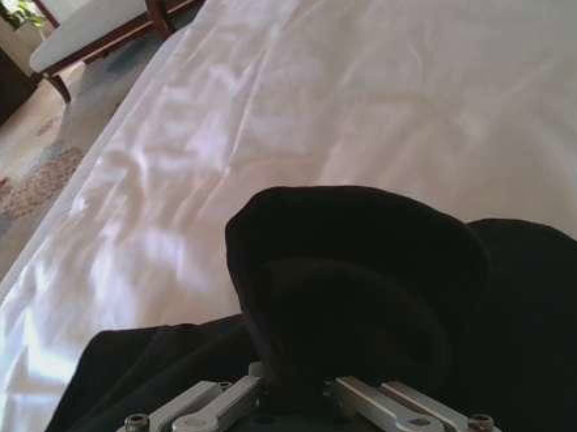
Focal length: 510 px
Find the shirt and give the pixel. -> 567,327
